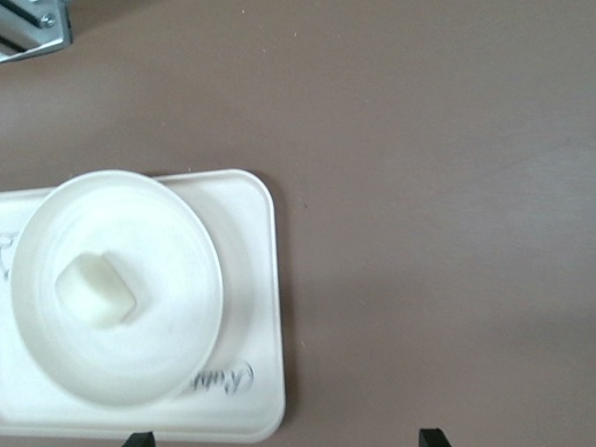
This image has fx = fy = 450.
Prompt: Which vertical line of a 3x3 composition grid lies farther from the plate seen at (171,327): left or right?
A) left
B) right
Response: B

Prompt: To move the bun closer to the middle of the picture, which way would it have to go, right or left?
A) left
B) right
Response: B

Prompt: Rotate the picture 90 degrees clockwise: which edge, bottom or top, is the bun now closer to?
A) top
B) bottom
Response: A

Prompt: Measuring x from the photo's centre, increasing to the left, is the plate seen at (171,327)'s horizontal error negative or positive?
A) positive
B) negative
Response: A

